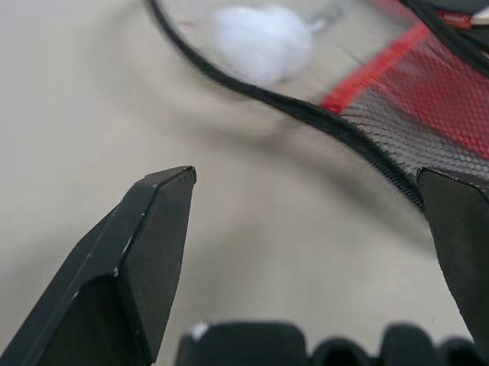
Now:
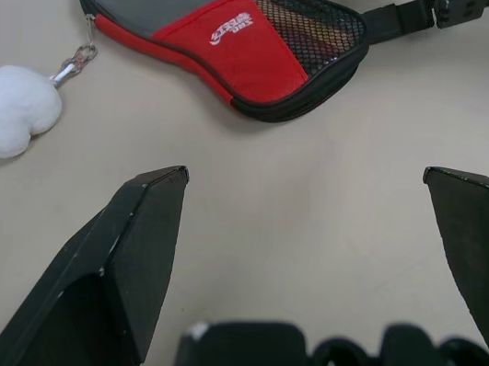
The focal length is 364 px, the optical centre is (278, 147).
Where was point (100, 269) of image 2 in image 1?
on the gripper
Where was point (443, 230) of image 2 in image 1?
on the gripper
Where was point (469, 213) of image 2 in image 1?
on the gripper
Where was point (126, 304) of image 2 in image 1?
on the gripper
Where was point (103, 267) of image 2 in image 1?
on the gripper
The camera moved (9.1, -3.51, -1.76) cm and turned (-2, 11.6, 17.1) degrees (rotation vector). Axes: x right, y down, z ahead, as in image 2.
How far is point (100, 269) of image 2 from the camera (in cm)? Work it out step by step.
Same point in image 1: it moves with the camera, so can't triangulate
Estimated depth: about 5.8 cm
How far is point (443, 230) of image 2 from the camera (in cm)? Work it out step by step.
Same point in image 1: it moves with the camera, so can't triangulate
Estimated depth: about 9.4 cm
